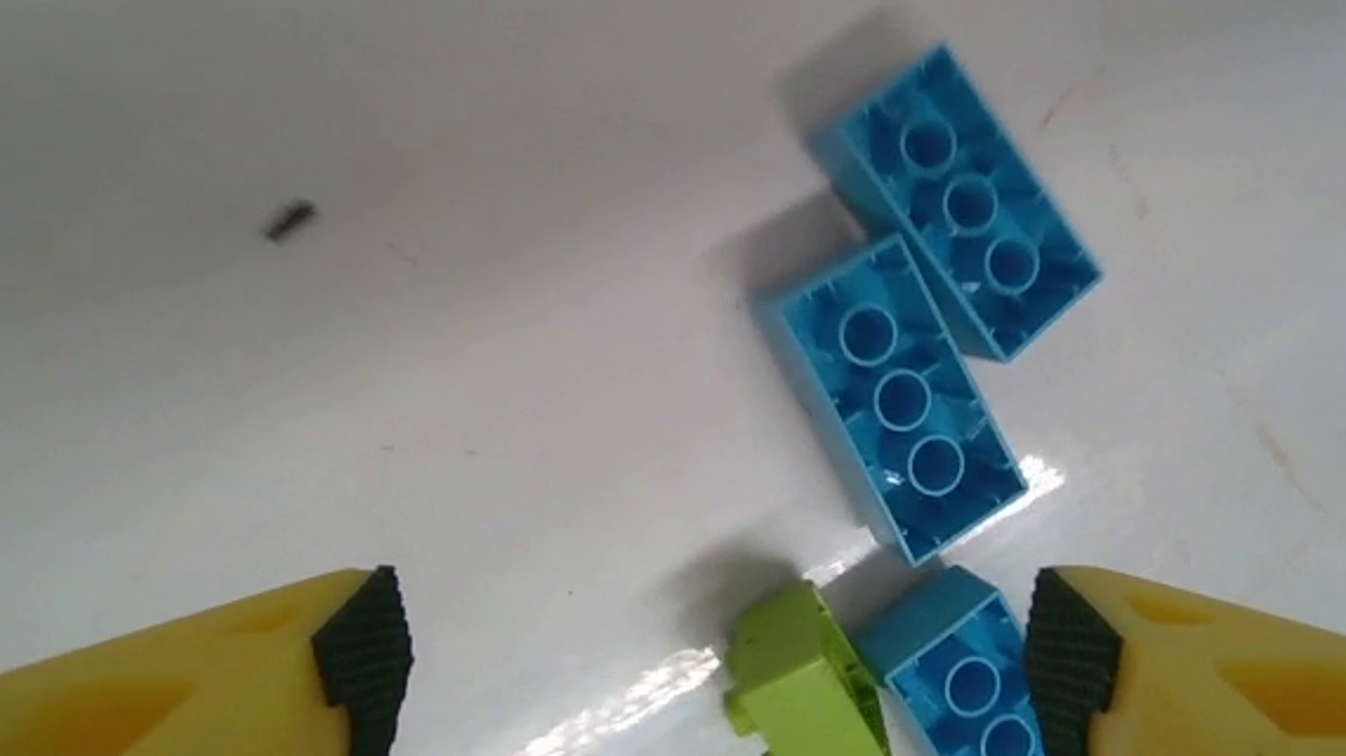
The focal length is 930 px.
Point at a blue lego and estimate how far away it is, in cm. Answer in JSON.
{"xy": [918, 158], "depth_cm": 20.1}
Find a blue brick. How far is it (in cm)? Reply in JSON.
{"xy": [944, 648], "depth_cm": 20.2}
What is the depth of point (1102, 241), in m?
0.23
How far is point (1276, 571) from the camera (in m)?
0.24
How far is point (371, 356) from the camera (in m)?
0.19
